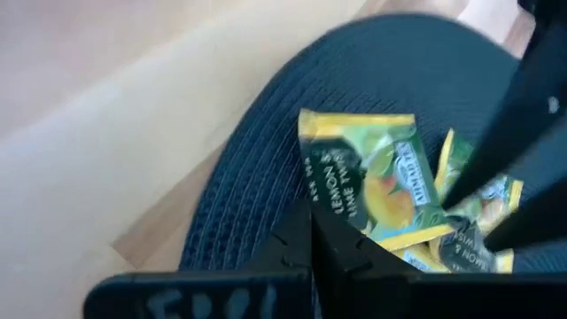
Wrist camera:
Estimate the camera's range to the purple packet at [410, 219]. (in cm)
not in this picture
